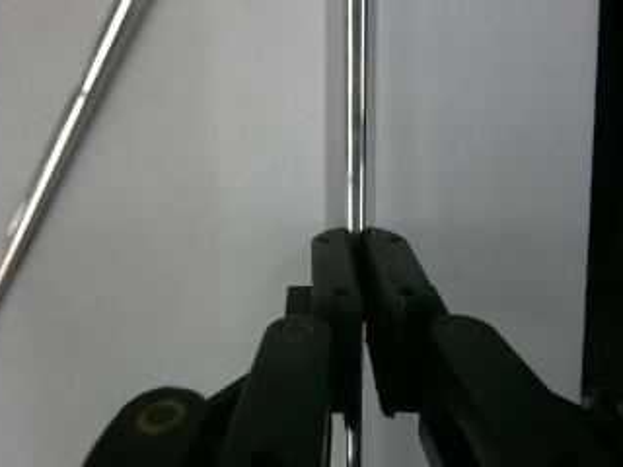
Estimate the camera's range to the rod at [357, 117]. Report lengths in cm. Format: JSON
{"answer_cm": 11.0}
Please compute the straight-line distance between the rod at [357, 117] and point [491, 160]. Report lengths in cm. Format: JSON
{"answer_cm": 3.7}
how far apart point [497, 84] and point [293, 333]
Report lengths in cm. Format: JSON
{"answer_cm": 8.5}
camera to point [548, 166] distance pls
Report lengths in cm. Format: JSON
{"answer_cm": 10.9}
For this image, determine the depth of point [421, 24]. Report lengths in cm. Format: JSON
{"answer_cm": 10.6}
Please compare point [491, 160] and point [293, 333] and say which is nearer to the camera. Format: JSON
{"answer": "point [293, 333]"}
Estimate depth: point [209, 197]. Report lengths in cm. Format: JSON
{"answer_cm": 11.5}
From the camera, how far is point [104, 160], in cm? Format: JSON
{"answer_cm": 11.5}
